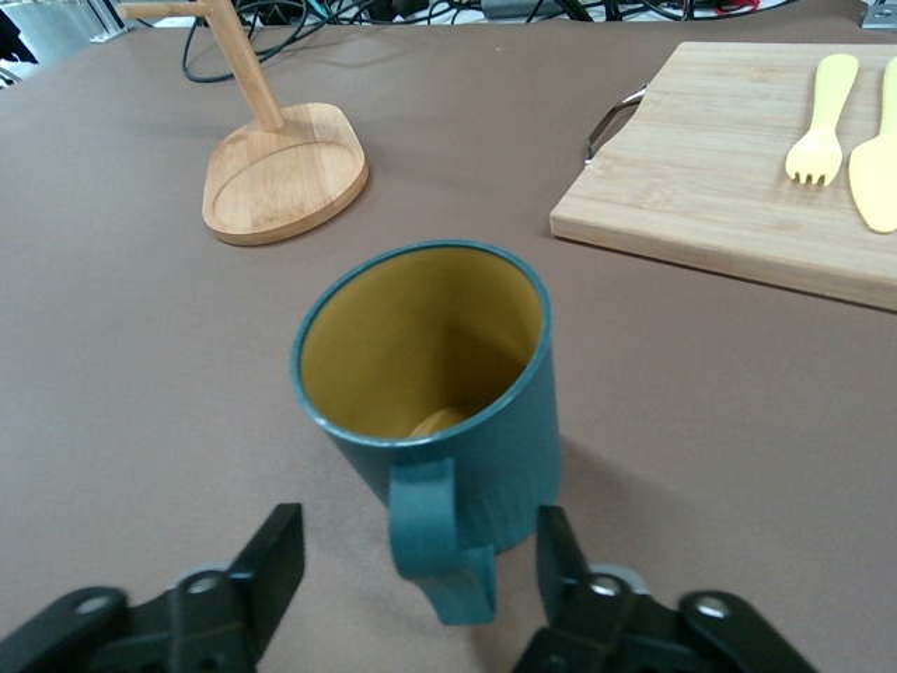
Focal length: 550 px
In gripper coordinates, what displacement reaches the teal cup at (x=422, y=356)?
Left 0.3 centimetres; up 5.0 centimetres; forward 7.0 centimetres
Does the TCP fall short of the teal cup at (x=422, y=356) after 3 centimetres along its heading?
Yes
